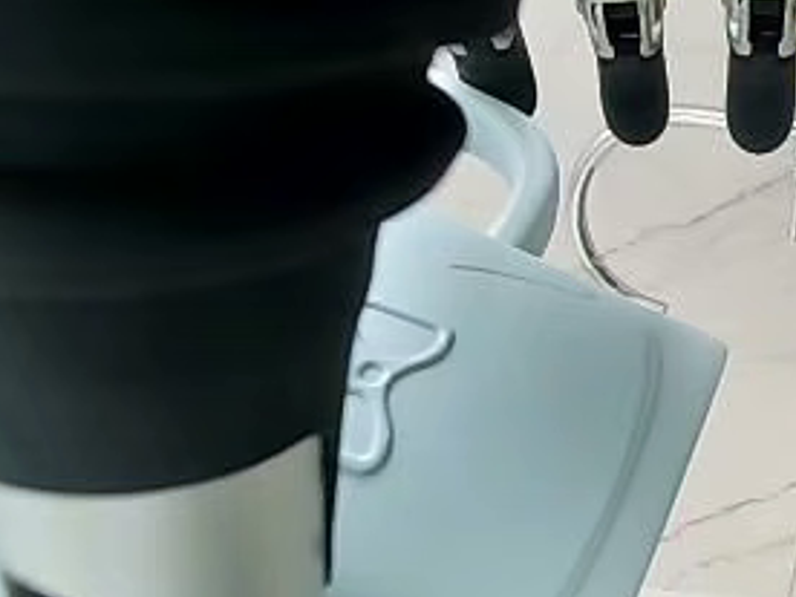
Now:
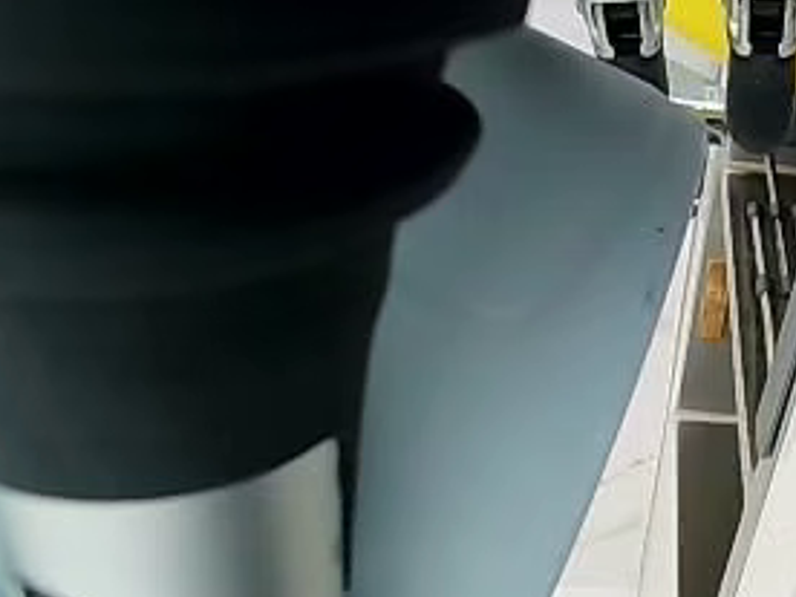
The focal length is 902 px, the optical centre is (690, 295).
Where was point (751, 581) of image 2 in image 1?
out of view
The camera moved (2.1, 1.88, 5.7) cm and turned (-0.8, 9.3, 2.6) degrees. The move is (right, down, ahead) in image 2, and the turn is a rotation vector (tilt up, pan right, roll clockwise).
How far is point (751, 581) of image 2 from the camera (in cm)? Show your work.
Match in image 1: out of view, so can't triangulate
Depth by eye ~ 48.4 cm
